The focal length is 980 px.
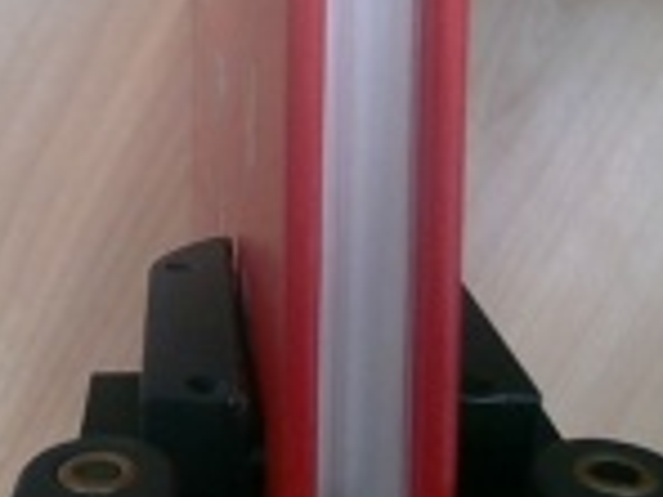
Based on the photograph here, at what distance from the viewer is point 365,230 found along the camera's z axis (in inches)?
2.77

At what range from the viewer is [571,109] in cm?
34.6

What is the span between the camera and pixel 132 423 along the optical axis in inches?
3.56

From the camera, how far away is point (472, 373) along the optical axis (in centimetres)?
8.6

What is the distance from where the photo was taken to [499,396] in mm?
82

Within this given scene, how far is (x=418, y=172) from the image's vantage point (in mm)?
71

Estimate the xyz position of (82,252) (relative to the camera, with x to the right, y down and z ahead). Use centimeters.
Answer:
(-7.6, 0.1, 28.9)

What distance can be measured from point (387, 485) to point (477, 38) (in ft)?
0.918

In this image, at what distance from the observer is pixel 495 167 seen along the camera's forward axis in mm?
337

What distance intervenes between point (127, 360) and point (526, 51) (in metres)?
0.167

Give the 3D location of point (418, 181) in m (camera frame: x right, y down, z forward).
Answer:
(0.006, -0.005, 0.071)

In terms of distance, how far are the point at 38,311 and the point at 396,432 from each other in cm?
23.3

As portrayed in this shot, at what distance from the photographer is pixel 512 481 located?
0.082 metres

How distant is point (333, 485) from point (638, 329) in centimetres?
30.7

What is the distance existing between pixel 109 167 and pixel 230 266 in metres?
0.189

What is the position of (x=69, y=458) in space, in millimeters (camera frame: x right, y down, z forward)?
(-21, 17, 74)

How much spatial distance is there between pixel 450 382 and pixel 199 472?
0.023m

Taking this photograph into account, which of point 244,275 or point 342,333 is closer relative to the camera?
point 342,333

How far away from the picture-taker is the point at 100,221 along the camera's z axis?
29.1cm
